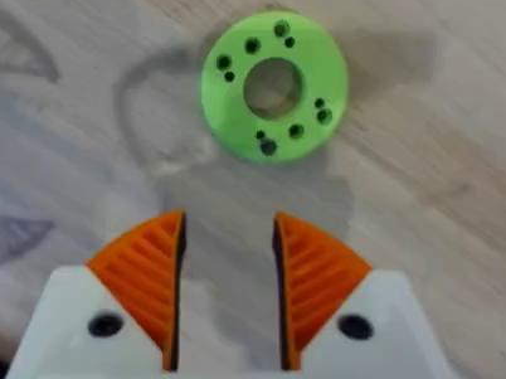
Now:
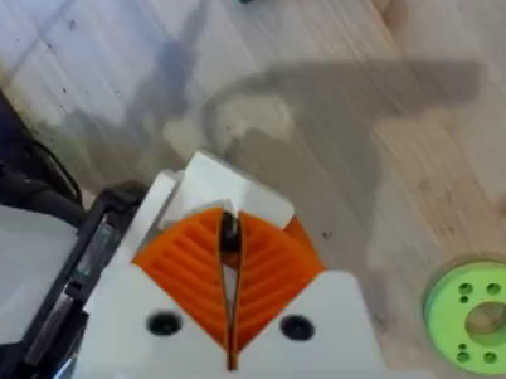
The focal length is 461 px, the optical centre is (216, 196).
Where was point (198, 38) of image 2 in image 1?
out of view
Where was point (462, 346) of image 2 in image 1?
[260, 135]
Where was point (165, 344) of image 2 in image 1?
on the gripper
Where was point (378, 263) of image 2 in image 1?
[130, 86]
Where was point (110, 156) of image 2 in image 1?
out of view
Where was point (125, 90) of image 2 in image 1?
out of view
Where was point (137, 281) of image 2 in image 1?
on the gripper
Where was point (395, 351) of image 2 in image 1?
[205, 182]
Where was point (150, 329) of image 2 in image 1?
on the gripper
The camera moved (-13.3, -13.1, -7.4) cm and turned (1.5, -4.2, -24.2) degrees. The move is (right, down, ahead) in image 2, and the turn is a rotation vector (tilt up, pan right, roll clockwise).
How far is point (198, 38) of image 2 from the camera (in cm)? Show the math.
In image 1: out of view, so can't triangulate
Depth ~ 35.8 cm
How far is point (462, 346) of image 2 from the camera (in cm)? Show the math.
In image 1: (260, 135)
Lens distortion: small
Without the rotation = (260, 135) rotated by (-1.5, 4.2, 24.2) degrees = (312, 177)
Parallax in y = 177 - 346 = -169 px
Pixels from centre = 177 - 196 = -19 px
Depth = (focal length * move down - pixels from centre * move ahead) / parallax = (461 * (-13.1) - (-19) * (-7.4)) / (-169) = (-6039.1 - 140.6) / (-169) = -6179.7 / (-169) = 36.6 cm
